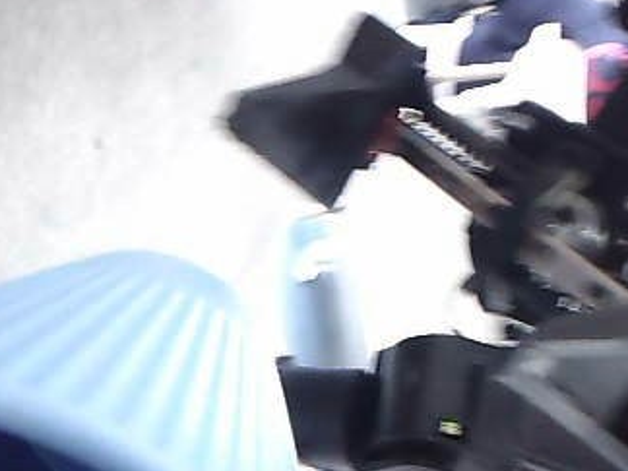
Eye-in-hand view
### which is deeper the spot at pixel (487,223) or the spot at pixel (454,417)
the spot at pixel (454,417)

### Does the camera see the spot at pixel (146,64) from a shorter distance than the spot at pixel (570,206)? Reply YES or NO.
NO

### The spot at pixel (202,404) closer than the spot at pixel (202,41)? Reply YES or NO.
YES

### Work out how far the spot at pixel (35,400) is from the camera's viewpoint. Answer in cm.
7.5 cm

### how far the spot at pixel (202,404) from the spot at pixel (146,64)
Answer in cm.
34.1 cm

